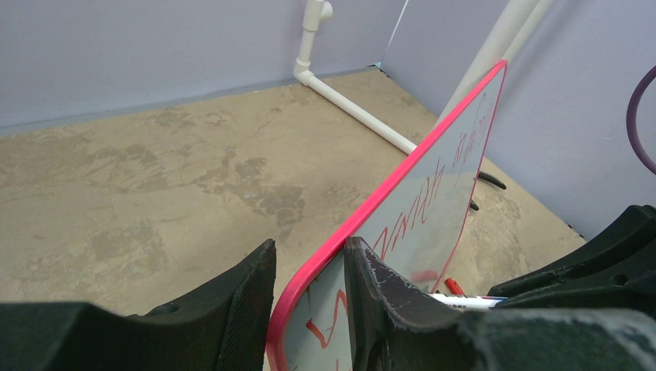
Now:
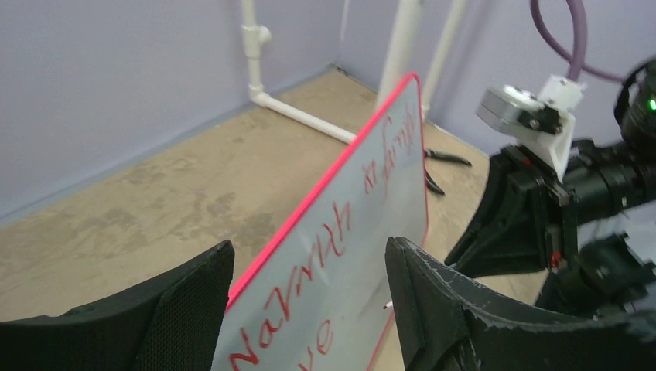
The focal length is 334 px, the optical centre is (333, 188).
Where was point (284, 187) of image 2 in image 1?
[317, 165]
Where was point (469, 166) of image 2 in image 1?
[503, 189]
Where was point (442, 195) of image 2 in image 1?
[475, 210]
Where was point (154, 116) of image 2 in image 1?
[197, 63]
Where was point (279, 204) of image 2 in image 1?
[311, 180]
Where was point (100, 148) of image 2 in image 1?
[135, 80]
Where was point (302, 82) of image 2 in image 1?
[345, 72]
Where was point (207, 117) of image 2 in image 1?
[247, 81]
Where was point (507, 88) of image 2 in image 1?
moved
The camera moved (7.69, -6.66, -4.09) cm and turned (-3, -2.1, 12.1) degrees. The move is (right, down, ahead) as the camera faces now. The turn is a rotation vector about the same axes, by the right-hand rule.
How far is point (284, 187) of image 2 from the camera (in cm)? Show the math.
In image 1: (317, 165)
Lens distortion: small
Corrected for the turn = (317, 165) rotated by (3, 2.1, -12.1) degrees = (323, 150)
Parallax in x = 323 - 284 = 39 px
Pixels from centre = 323 - 333 = -10 px
Depth = (focal length × move right - pixels from centre × move ahead) / parallax = (334 × 7.69 - (-10) × (-4.09)) / 39 = (2568.46 - 40.9) / 39 = 2527.56 / 39 = 64.8 cm
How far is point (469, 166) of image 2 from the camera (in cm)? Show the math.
In image 1: (503, 189)
Lens distortion: small
Corrected for the turn = (503, 189) rotated by (3, 2.1, -12.1) degrees = (514, 134)
Parallax in x = 514 - 469 = 45 px
Pixels from centre = 514 - 333 = 181 px
Depth = (focal length × move right - pixels from centre × move ahead) / parallax = (334 × 7.69 - 181 × (-4.09)) / 45 = (2568.46 - (-740.29)) / 45 = 3308.75 / 45 = 73.5 cm
